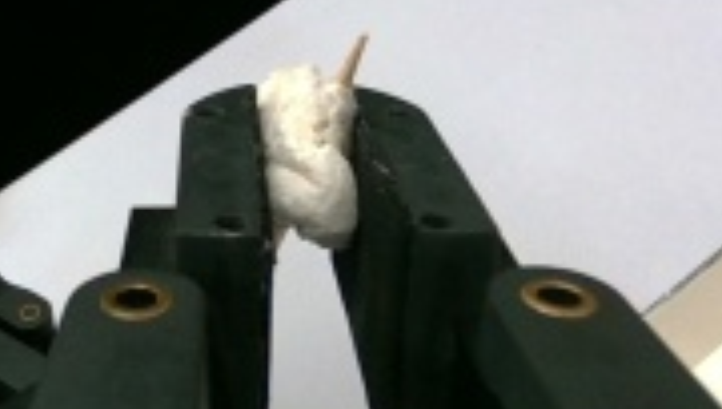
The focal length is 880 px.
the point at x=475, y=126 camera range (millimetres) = 343
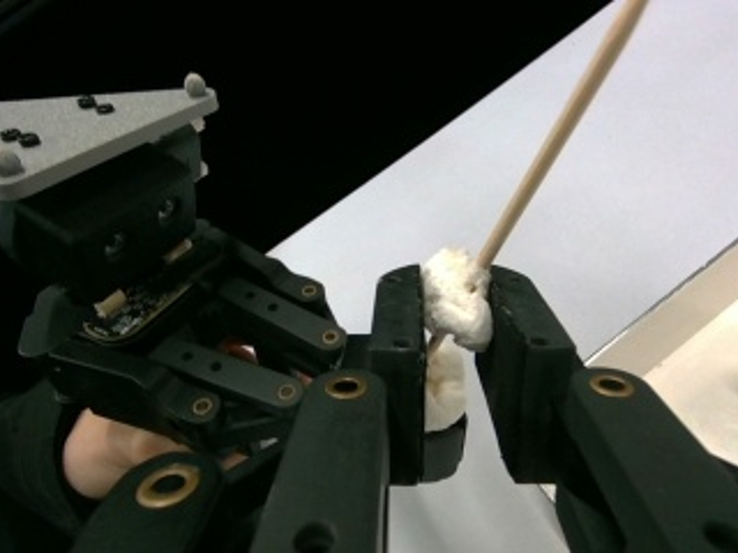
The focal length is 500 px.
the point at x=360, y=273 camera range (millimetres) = 357
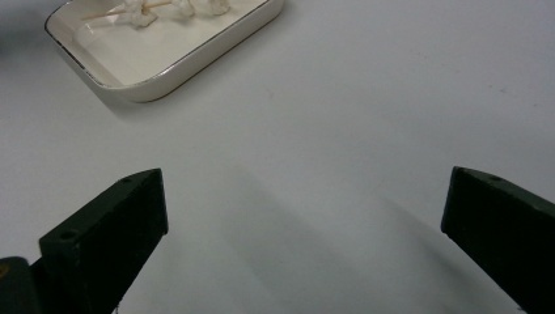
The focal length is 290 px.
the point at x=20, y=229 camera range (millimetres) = 136
